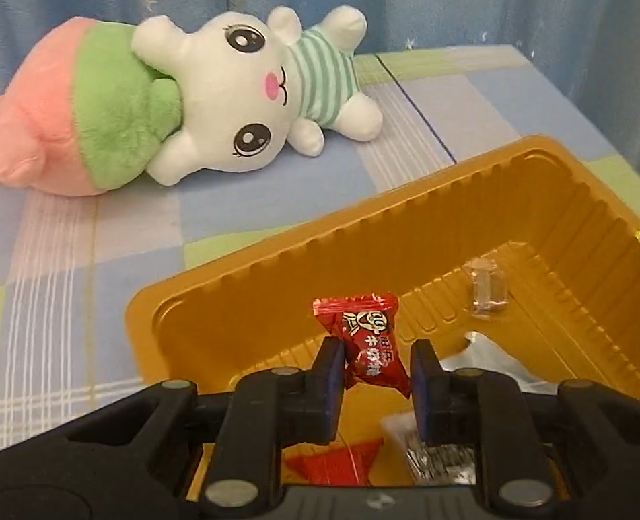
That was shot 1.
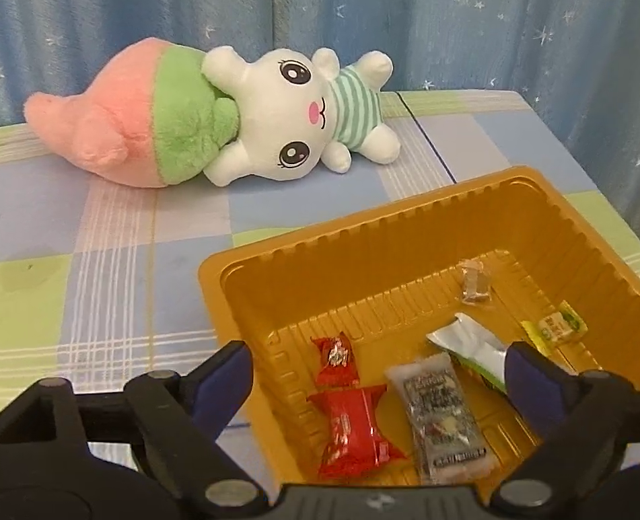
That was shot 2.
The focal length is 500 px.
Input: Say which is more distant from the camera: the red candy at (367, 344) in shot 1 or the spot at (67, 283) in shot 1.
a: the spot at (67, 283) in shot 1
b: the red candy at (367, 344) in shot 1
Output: a
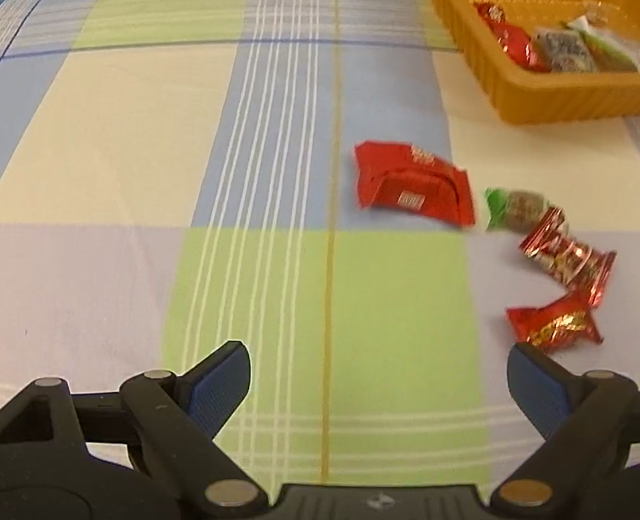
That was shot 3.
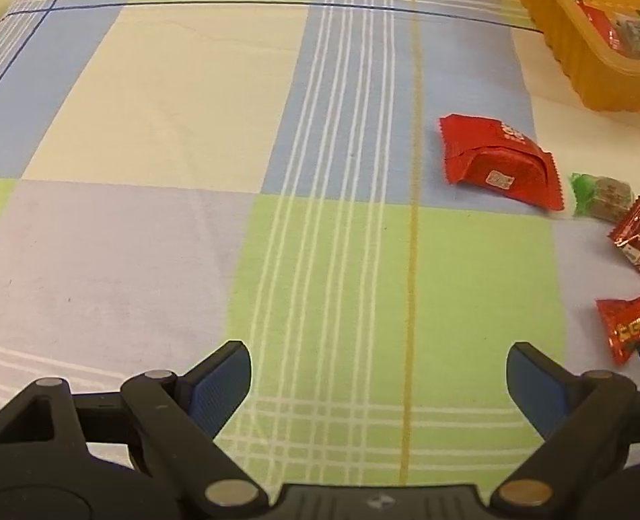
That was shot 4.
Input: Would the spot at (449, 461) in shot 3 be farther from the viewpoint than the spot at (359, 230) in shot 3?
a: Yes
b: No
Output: b
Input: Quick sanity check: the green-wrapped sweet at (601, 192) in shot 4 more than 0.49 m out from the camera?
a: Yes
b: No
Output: b
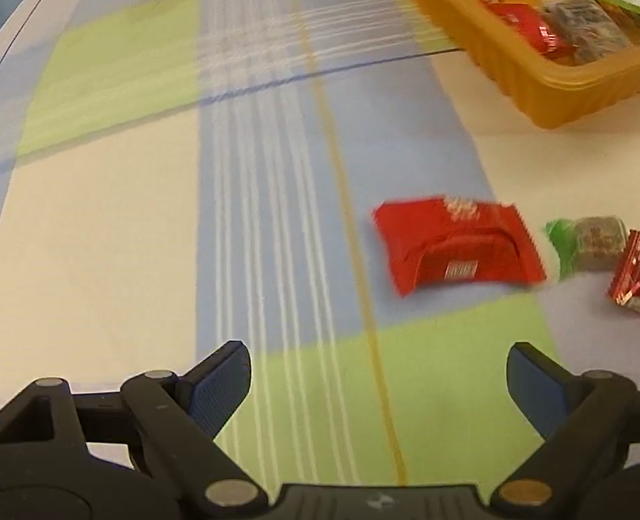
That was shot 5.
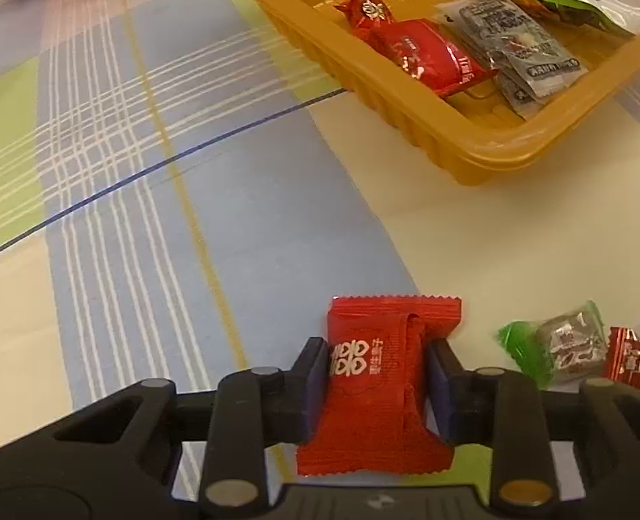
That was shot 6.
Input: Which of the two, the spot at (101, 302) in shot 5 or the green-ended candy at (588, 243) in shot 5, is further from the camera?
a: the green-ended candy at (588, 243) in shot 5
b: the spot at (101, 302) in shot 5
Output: b
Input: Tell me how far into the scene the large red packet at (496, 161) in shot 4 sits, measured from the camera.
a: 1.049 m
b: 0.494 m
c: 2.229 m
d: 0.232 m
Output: d
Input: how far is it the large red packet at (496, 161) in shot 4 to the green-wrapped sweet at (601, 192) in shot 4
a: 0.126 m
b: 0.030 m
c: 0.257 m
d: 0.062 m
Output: d
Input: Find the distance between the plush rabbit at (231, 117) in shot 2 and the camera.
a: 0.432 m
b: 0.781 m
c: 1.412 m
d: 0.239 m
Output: a
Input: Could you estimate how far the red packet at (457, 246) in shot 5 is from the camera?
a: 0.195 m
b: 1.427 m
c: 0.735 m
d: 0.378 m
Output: a
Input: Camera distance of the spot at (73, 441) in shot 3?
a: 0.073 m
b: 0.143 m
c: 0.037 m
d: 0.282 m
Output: a
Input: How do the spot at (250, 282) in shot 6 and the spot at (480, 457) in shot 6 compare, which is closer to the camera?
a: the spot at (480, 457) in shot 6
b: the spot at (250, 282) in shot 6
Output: a
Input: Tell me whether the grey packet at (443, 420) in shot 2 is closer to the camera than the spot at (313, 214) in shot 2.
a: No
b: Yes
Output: b
